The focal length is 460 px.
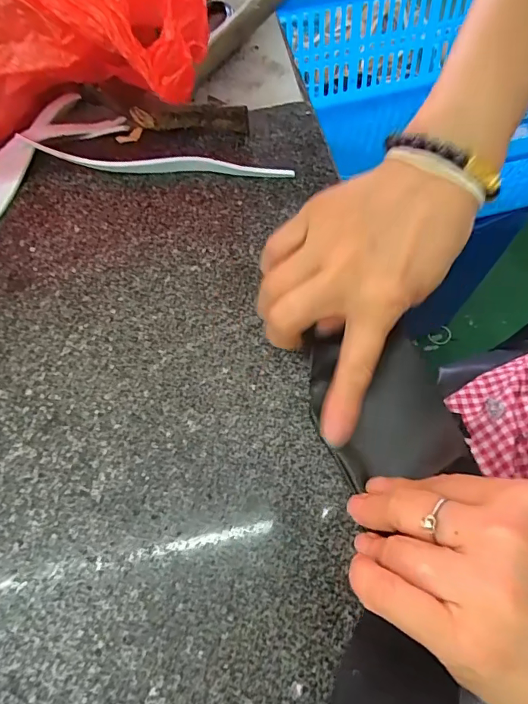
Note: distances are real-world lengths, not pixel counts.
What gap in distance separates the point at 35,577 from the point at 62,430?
7.6 centimetres

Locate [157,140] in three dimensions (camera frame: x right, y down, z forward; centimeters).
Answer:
(-8.5, -17.0, 36.7)

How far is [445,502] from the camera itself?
177mm

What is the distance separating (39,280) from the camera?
314mm

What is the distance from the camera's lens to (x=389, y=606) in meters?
0.163

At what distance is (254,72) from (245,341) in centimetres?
26.5

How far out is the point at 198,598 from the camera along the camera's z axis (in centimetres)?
22.6

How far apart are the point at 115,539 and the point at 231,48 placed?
1.338ft

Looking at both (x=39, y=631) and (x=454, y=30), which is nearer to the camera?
(x=39, y=631)

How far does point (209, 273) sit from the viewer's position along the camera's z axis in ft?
1.012

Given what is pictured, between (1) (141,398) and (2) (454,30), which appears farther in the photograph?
(2) (454,30)

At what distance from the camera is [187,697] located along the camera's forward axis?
209mm

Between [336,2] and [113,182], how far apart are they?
572 millimetres

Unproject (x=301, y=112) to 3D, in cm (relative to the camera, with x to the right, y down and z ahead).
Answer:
(3.1, -19.7, 37.3)

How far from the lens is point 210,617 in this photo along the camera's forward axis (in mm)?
222

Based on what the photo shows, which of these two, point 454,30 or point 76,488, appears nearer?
point 76,488

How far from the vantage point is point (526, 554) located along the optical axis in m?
0.148

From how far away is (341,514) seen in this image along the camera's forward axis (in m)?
0.239

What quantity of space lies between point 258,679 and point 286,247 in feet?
0.684

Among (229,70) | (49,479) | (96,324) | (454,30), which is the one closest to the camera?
(49,479)

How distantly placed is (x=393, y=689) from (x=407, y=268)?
0.570ft

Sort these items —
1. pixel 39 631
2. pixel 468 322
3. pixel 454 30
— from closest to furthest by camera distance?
1. pixel 39 631
2. pixel 454 30
3. pixel 468 322

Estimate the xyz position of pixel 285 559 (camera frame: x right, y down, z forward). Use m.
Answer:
(0.011, 0.105, 0.231)
